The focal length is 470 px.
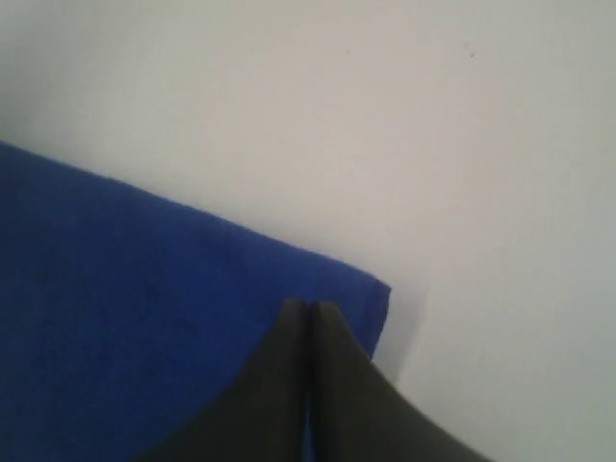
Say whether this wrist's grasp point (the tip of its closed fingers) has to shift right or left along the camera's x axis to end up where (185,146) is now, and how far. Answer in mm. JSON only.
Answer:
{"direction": "left", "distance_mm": 59}

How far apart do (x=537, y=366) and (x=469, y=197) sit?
7.5cm

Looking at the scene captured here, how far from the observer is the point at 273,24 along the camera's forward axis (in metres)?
0.265

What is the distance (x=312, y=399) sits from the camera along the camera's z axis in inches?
3.69

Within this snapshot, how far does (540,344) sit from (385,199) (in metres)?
0.086

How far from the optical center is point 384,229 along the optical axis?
212 mm

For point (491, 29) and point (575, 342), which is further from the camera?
point (491, 29)

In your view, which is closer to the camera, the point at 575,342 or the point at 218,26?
the point at 575,342

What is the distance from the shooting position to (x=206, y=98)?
0.245 m

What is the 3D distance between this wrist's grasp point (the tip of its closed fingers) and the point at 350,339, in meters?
0.027

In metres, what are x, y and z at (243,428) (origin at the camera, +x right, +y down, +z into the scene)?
(-0.009, 0.030, 0.065)

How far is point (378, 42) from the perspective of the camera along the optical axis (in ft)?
0.846

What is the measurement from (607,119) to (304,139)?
0.484 feet

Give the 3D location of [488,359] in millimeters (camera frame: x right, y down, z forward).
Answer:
(72, 59, 189)

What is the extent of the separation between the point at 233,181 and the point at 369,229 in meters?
0.068

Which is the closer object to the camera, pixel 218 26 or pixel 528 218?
pixel 528 218

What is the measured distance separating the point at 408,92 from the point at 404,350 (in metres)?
0.128

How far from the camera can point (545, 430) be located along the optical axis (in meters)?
0.178

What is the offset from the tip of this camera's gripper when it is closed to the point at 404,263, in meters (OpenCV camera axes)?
(0.043, -0.009, 0.085)

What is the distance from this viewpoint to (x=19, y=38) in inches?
10.42

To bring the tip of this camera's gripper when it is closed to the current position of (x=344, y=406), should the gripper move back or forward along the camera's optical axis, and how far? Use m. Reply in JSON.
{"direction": "back", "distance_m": 0.048}

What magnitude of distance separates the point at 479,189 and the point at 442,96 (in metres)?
0.054

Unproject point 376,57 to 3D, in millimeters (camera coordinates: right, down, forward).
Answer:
(37, -82, 254)

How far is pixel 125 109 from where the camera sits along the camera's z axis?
243 mm

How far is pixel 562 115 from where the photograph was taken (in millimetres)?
235
